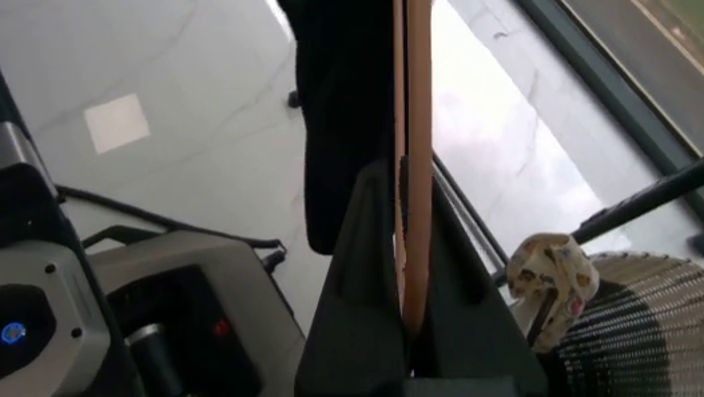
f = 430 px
- Estimate the camera's range to pixel (265, 55).
- 1.347 m
- What's the depth of pixel (589, 318) in this frame?
- 0.939 m
- Tell me the distance from the camera to pixel (266, 7).
- 1.427 m
